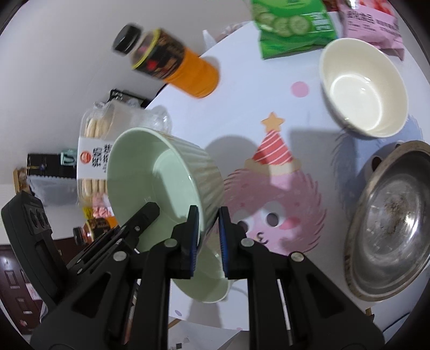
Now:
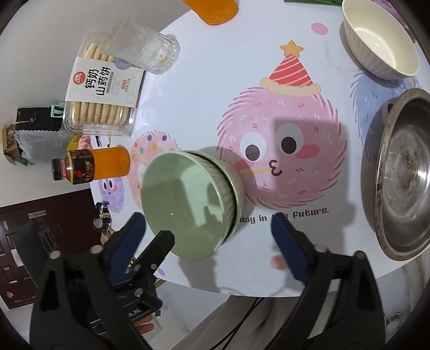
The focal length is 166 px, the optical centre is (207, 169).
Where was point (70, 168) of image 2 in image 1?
[91, 235]
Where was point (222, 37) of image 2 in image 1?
[207, 112]
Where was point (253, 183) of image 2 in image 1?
hidden
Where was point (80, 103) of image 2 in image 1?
[90, 180]
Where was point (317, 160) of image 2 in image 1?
[298, 229]
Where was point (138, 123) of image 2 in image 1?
hidden
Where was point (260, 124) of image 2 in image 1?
[247, 203]
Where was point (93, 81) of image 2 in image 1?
[99, 160]
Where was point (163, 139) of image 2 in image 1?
hidden
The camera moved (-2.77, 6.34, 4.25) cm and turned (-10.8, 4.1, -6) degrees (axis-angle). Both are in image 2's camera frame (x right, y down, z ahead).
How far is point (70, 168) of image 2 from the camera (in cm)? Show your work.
Same point in image 1: (91, 235)
Lens distortion: too large to triangulate
Estimated depth ~ 21.6 cm
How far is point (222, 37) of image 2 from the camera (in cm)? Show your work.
Same point in image 1: (207, 112)
Lens distortion: too large to triangulate
Estimated depth ~ 19.2 cm
